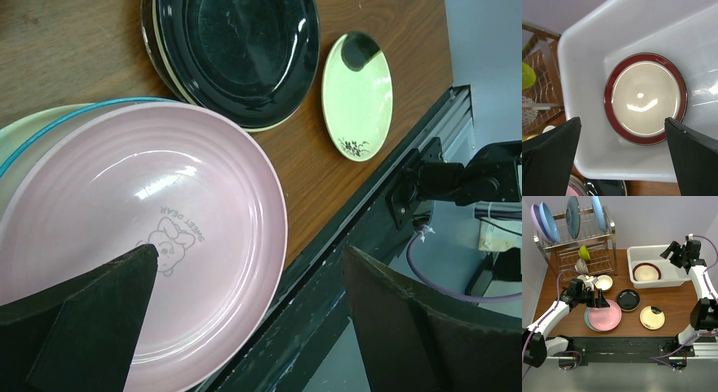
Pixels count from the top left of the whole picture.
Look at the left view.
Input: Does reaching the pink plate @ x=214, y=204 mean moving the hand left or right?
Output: I'm going with left.
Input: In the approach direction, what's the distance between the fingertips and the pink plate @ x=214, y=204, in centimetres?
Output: 8.4 cm along the approach axis.
